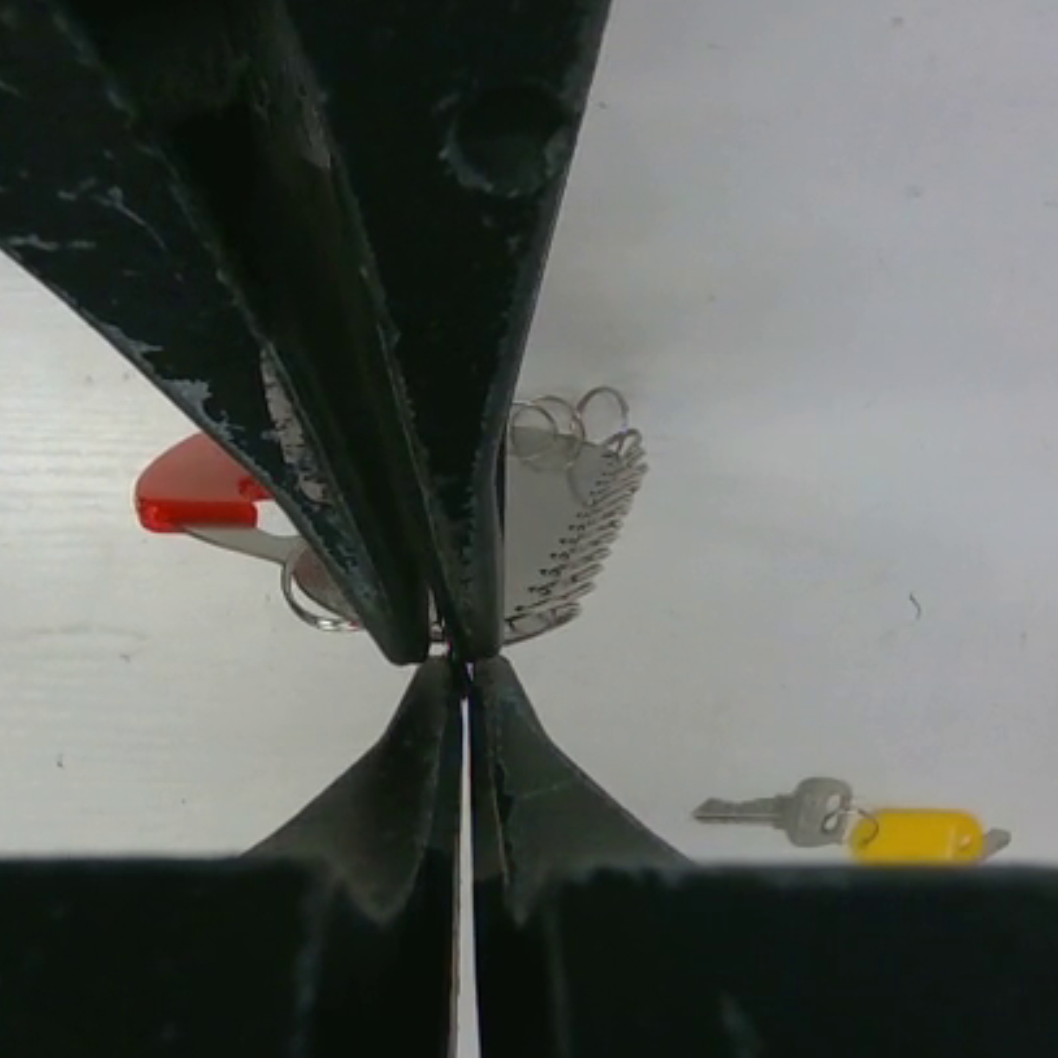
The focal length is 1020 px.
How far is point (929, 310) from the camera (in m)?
0.29
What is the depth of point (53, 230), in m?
0.07
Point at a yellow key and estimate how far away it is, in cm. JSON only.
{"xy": [885, 833], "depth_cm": 34.1}
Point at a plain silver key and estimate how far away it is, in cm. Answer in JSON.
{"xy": [814, 807], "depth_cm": 33.7}
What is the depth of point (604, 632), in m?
0.31
